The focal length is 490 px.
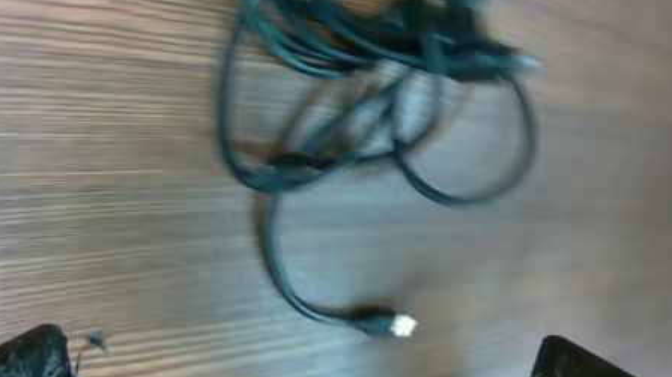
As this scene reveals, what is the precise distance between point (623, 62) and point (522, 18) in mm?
121

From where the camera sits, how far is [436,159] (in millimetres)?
287

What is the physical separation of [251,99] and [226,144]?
2.3 centimetres

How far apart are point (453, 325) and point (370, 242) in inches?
4.46

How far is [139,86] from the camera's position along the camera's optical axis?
18.5 cm

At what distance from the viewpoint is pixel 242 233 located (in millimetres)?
231

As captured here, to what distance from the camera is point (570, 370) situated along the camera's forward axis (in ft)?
0.282

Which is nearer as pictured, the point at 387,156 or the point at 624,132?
the point at 387,156

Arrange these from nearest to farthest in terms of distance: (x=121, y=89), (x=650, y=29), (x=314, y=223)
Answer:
(x=121, y=89) < (x=314, y=223) < (x=650, y=29)

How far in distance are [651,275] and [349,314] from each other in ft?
1.227

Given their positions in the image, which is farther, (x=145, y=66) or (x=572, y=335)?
(x=572, y=335)

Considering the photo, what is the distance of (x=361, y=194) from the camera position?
10.39 inches

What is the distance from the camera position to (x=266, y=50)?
8.24 inches

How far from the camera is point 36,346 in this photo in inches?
3.21

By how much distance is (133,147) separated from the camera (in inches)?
7.51

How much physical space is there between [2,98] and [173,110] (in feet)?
0.197

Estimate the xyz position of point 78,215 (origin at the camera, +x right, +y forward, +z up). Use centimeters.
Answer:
(-10.2, 18.7, -1.1)

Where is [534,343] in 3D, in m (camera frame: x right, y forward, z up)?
(0.165, 0.417, -0.129)

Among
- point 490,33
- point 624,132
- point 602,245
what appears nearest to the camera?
point 490,33

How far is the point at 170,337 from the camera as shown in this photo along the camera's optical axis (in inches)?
8.92

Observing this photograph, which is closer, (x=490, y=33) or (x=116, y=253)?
(x=116, y=253)

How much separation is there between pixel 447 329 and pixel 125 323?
21.9cm

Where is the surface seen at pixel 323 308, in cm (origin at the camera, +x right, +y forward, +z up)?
(-0.7, 27.4, -6.7)
